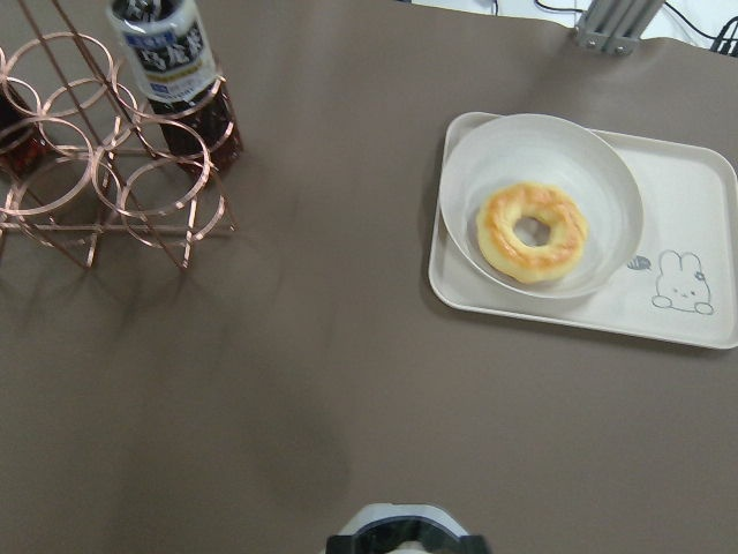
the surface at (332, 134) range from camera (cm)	56
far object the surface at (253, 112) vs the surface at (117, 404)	surface at (253, 112)
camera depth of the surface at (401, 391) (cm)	47
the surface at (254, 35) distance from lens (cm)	60
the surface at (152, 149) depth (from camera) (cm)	53
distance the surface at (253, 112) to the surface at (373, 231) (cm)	18
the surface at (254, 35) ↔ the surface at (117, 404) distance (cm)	42
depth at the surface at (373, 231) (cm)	52
